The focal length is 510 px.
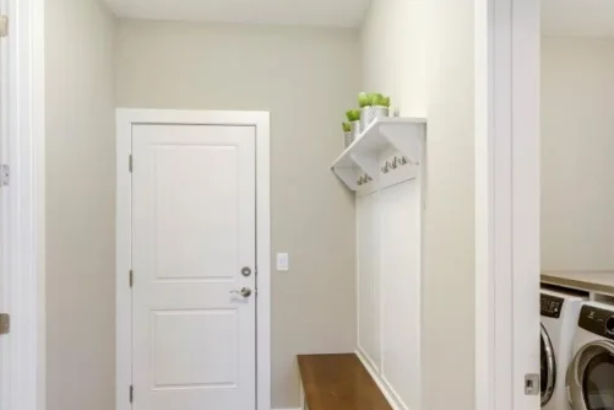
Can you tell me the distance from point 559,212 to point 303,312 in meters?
1.82

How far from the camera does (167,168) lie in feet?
10.9

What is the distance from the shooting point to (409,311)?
2026 mm

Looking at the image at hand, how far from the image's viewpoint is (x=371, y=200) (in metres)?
2.81

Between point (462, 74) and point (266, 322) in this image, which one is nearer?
point (462, 74)

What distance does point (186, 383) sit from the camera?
3.25m

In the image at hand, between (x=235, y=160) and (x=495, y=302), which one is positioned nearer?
(x=495, y=302)

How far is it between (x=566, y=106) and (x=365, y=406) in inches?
95.2

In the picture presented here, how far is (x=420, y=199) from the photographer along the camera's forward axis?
192 centimetres

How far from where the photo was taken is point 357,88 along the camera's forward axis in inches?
134

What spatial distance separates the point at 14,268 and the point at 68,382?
69 cm

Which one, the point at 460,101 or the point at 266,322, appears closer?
the point at 460,101

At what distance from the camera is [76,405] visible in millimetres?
2543

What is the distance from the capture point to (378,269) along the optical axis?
2.59 m

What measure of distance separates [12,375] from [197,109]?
6.14ft

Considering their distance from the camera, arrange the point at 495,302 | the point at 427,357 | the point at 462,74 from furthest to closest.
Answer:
the point at 427,357 → the point at 462,74 → the point at 495,302

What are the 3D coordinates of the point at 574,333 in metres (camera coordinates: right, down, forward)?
(1.34, 0.64, 2.48)

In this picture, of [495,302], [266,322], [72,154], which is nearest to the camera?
[495,302]

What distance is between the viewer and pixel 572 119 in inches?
133

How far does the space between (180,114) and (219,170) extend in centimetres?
42

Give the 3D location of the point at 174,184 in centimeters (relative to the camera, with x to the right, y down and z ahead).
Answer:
(-84, -12, 331)

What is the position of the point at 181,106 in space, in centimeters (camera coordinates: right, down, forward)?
(-79, -62, 333)

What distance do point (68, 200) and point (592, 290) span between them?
2568mm
